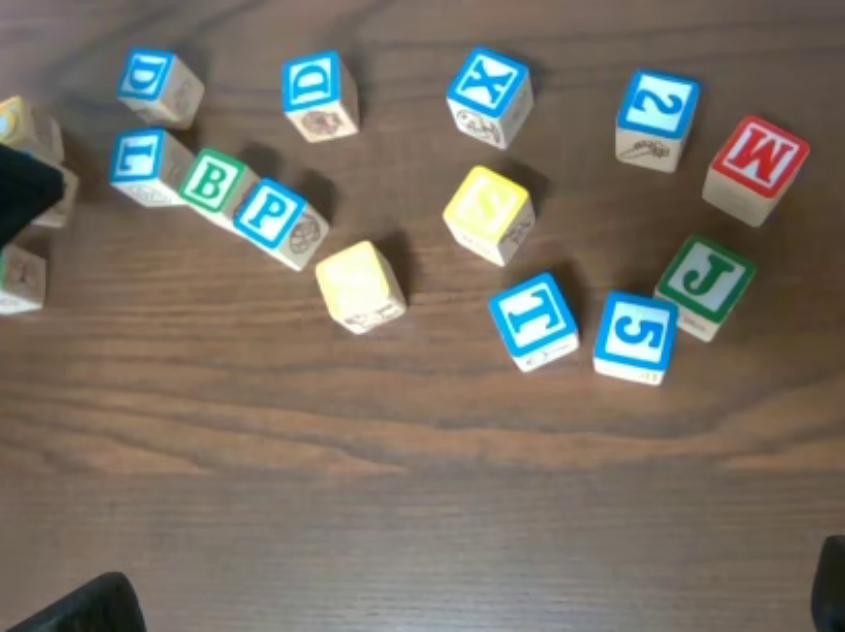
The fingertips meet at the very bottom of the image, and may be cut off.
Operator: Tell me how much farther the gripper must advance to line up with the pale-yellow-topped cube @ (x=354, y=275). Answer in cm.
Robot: Around 22.9 cm.
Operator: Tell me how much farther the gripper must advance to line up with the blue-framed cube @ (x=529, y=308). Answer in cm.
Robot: Around 20.2 cm.
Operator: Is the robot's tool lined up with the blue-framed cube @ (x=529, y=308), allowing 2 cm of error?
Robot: No.
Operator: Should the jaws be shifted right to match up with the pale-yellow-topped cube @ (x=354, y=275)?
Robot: No.
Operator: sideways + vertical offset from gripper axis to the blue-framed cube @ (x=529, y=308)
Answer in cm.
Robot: Right: 3.0 cm / down: 2.6 cm.
